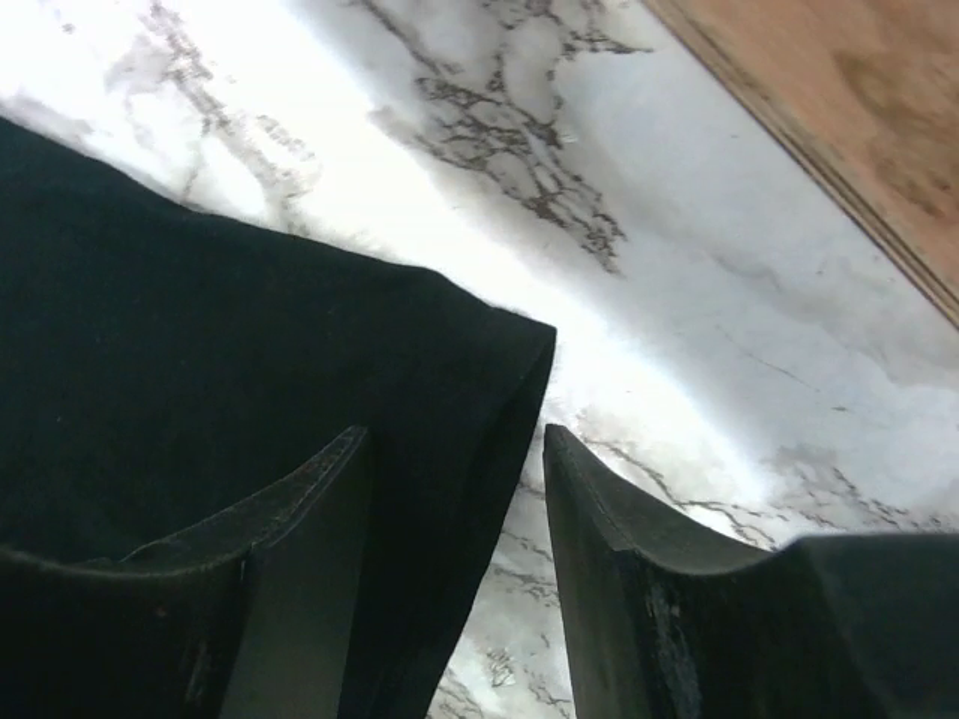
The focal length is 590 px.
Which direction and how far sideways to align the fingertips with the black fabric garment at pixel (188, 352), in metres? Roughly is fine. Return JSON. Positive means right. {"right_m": -0.07}
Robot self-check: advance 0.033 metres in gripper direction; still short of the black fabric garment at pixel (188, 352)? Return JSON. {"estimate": false}
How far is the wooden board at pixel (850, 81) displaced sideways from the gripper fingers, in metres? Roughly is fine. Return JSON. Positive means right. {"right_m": 0.10}
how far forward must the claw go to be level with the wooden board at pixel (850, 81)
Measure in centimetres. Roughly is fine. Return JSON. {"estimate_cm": 7}
